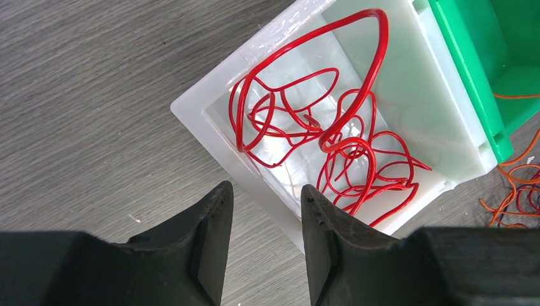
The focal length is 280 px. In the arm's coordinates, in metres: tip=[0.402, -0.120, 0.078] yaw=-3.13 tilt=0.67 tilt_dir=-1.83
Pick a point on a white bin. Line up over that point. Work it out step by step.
White bin: pixel (426, 111)
Going straight down, the gripper lands at: (265, 187)
Gap right in the image ≈ 0.098 m
Gap up in the image ≈ 0.039 m
Image right, in the arm's axes = (cos(yaw), sin(yaw)) = (cos(-3.13), sin(-3.13)) = (-1.000, -0.012)
Image up, in the arm's axes = (-sin(yaw), cos(yaw)) = (0.012, -1.000)
Move = gap right × image right + gap up × image up = 0.098 × (-1.000, -0.012) + 0.039 × (0.012, -1.000) = (-0.098, -0.040) m
Target = tip + move = (0.402, -0.120) + (-0.098, -0.040) = (0.304, -0.160) m
Length of the move = √((-0.098)² + (-0.040)²) = 0.106 m
Lined up to begin with (within 0.02 m)? 0.106 ≥ 0.02, so no
